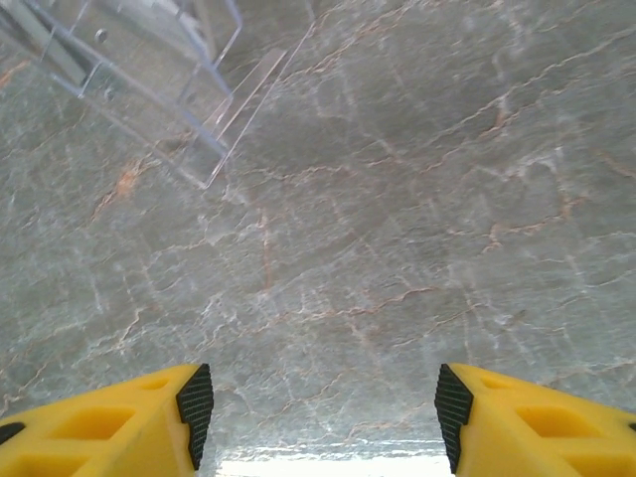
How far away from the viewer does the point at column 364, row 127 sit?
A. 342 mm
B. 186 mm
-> B
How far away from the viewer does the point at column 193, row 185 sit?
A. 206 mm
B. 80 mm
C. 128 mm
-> A
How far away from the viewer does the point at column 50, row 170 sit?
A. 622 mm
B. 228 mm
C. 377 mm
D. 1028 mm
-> B
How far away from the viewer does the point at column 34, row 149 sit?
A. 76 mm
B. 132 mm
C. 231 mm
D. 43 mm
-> C
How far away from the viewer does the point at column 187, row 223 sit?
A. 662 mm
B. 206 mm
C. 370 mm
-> B
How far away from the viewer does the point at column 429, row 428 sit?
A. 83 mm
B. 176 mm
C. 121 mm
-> B
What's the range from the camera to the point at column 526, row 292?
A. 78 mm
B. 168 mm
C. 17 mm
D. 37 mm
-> B
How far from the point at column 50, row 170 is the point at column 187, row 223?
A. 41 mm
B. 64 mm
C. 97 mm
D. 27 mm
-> C
